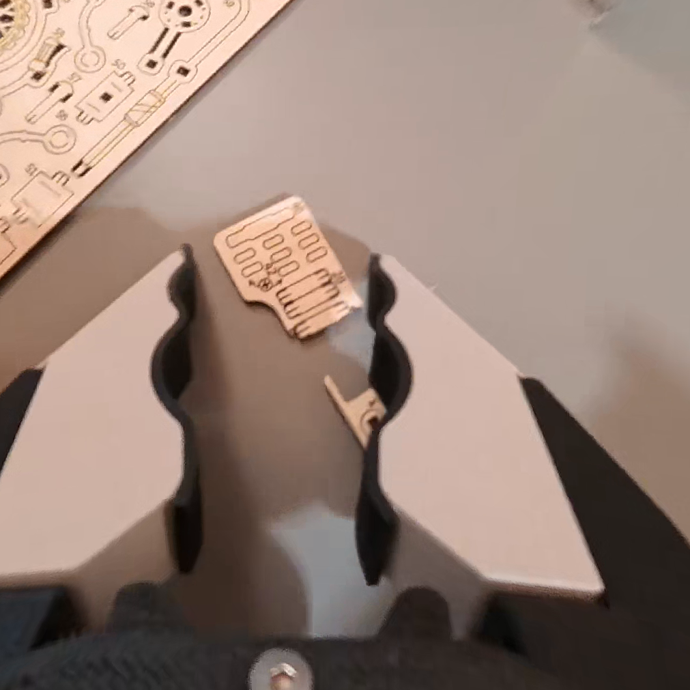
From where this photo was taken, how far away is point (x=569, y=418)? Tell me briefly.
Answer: 0.089 m.
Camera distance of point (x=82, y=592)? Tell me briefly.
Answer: Around 0.062 m.
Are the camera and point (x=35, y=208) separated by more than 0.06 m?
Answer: Yes
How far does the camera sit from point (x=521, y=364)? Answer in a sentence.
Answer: The camera is 0.158 m from point (x=521, y=364).
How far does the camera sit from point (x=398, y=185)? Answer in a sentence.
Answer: That's 0.163 m.
